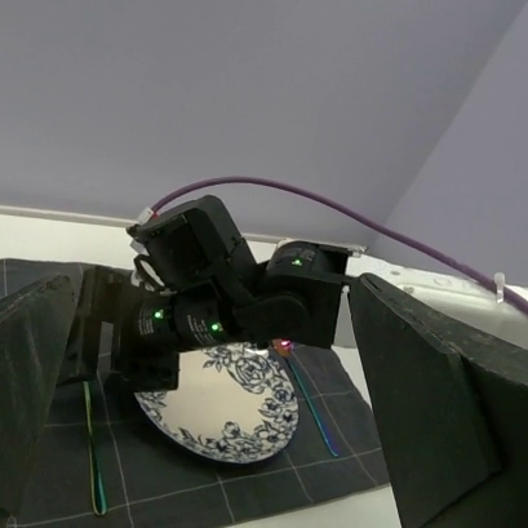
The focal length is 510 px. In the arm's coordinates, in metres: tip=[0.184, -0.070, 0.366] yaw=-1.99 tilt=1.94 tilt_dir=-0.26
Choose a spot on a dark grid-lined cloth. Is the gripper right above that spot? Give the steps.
Dark grid-lined cloth: pixel (159, 486)
Going straight down, the gripper lands: below the picture
Offset right in the picture ≈ 0.077 m
Offset up in the picture ≈ 0.179 m
Picture right, in the arm's axes = (cos(yaw), sin(yaw)) = (cos(-1.99), sin(-1.99)) = (-0.407, -0.913)
Picture up, in the arm's axes = (-sin(yaw), cos(yaw)) = (0.913, -0.407)
Move = offset right × picture right + offset up × picture up = 0.077 × (-0.407, -0.913) + 0.179 × (0.913, -0.407) = (0.132, -0.143) m
Target = tip + move = (0.184, -0.070) + (0.132, -0.143) = (0.316, -0.213) m
Length of the move = √(0.132² + (-0.143)²) = 0.195 m
Lined up (within 0.02 m)? 0.195 ≥ 0.02, so no
